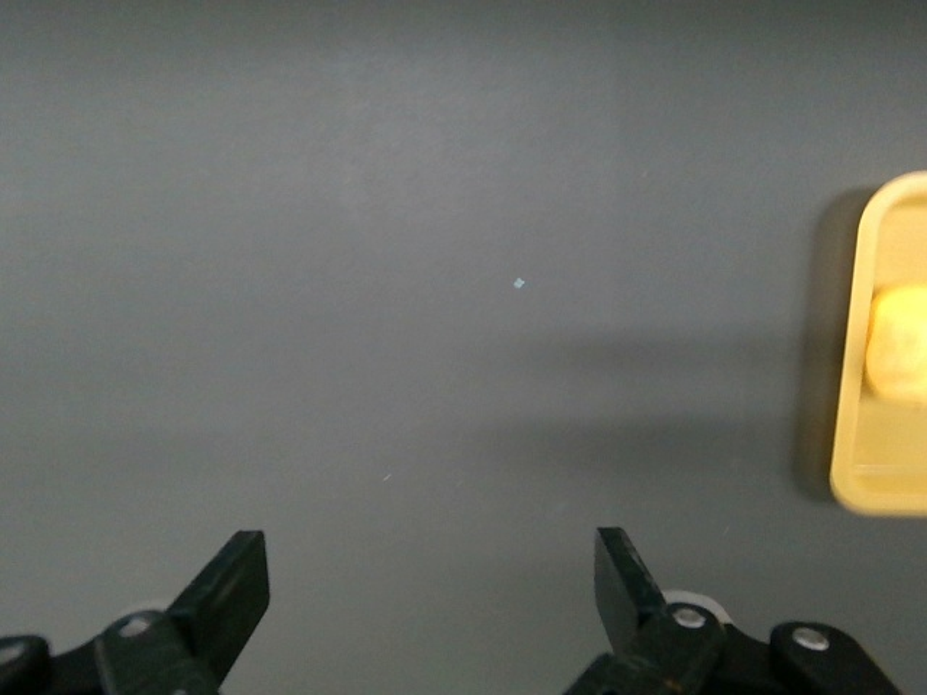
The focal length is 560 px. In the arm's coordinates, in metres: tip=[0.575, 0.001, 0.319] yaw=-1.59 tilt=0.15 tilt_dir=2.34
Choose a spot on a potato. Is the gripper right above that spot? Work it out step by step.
Potato: pixel (905, 340)
Going straight down, the gripper lands at: (497, 352)
Offset right in the image: about 0.296 m
Offset up in the image: about 0.020 m
Image right, in the arm's axes = (cos(yaw), sin(yaw)) = (cos(-1.59), sin(-1.59)) = (-0.019, -1.000)
Image up, in the arm's axes = (-sin(yaw), cos(yaw)) = (1.000, -0.019)
Move = offset right * image right + offset up * image up = 0.296 * (-0.019, -1.000) + 0.020 * (1.000, -0.019) = (0.014, -0.296) m
Target = tip + move = (0.575, 0.001) + (0.014, -0.296) = (0.589, -0.295) m
Length of the move = sqrt(0.014^2 + (-0.296)^2) = 0.296 m
Lined up (within 0.02 m)? 0.296 >= 0.02, so no
